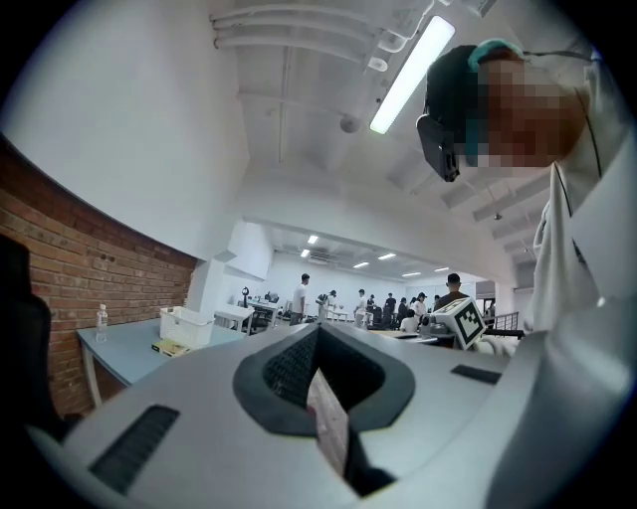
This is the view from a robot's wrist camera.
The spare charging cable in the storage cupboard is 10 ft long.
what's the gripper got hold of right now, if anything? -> A thin, flat, light brownish piece
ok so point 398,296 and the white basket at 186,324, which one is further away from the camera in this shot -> Point 398,296 is the farther one.
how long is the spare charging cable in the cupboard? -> 10 ft
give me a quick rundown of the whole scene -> It's a fisheye view of a large white room with strip lights on the ceiling and a group of people standing around in the background. A person with a blurred face leans in at the upper right, wearing dark headgear. On the left there's a light blue table with a bottle and a white bin on it, next to a brick wall.
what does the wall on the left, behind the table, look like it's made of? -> Brick
